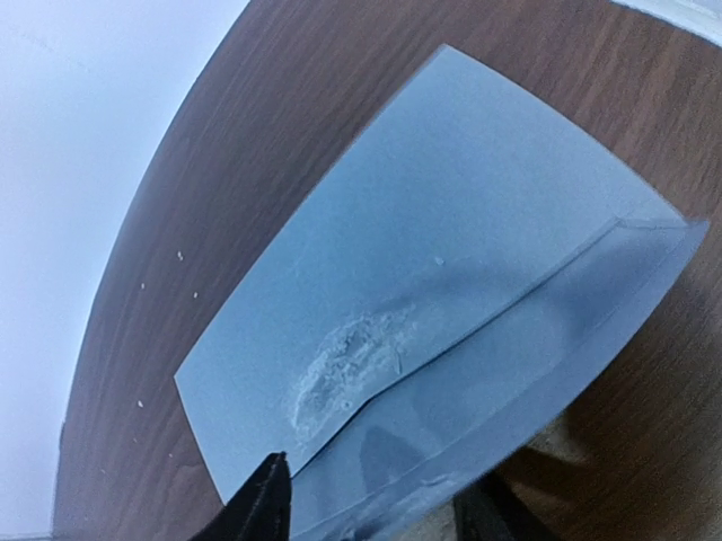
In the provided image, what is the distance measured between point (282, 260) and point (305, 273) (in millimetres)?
15

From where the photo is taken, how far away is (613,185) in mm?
94

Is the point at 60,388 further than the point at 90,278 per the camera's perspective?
Yes

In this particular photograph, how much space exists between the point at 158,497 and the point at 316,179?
0.760 feet

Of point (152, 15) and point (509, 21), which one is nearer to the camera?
point (509, 21)

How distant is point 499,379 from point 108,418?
325 millimetres

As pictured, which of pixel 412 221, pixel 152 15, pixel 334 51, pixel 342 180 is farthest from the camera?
pixel 152 15

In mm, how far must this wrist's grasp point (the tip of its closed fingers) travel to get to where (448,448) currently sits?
27

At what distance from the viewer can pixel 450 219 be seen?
123mm

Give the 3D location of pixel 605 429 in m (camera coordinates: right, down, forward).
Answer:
(0.065, 0.044, 0.084)

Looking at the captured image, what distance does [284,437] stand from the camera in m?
0.146

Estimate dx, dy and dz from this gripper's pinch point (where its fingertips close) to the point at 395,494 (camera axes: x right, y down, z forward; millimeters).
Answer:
(8, 20, 18)

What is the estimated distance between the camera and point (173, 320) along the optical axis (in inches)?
8.48

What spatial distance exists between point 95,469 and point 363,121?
1.328 ft

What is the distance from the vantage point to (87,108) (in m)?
0.248

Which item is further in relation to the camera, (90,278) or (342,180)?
(90,278)

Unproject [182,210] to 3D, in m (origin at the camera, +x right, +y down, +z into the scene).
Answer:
(-0.123, -0.039, 0.235)

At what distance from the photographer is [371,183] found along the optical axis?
146mm

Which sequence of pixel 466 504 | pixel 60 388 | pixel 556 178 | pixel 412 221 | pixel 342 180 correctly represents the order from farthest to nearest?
pixel 60 388, pixel 342 180, pixel 412 221, pixel 556 178, pixel 466 504

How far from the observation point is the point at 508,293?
0.351 ft

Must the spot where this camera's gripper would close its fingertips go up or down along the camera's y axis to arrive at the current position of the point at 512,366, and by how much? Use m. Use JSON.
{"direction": "up", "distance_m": 0.026}

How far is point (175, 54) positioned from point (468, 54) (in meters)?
0.272

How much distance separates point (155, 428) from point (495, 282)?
0.752 feet

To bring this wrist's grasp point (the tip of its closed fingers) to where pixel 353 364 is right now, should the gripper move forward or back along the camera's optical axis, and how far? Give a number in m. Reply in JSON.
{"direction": "forward", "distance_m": 0.041}

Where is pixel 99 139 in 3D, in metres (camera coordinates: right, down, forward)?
(-0.238, -0.115, 0.272)

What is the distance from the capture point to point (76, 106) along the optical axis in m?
0.240

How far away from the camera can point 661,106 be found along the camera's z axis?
8.7 cm
